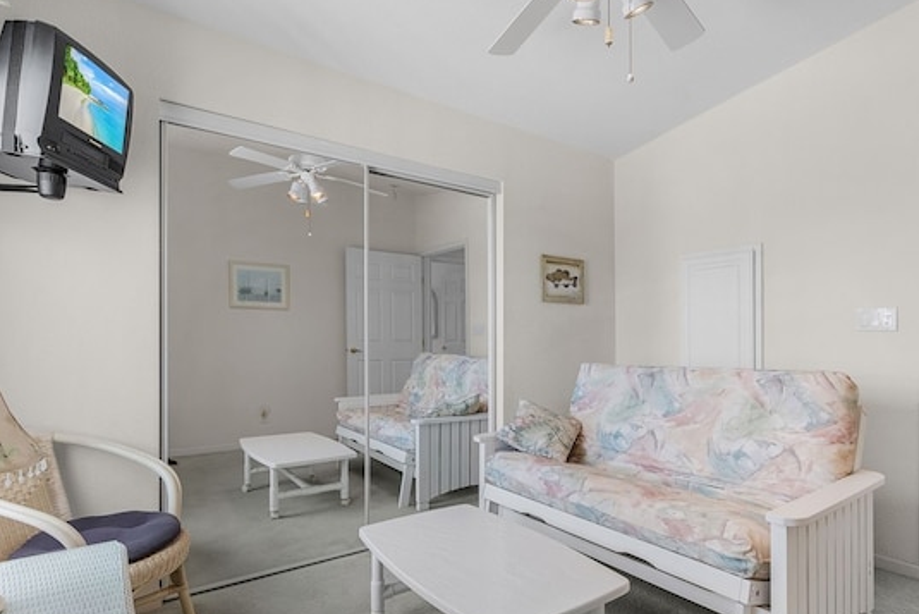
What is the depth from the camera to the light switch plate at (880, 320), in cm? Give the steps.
Edges: (856, 319), (898, 319)
Physical span across the view ≈ 21.1 cm
Span in pixels = 898 − 856 = 42 px
Focal length ≈ 520 px
Distance from the camera = focal length × physical span / span in pixels = 520 × 21.1 / 42 = 261.2 cm
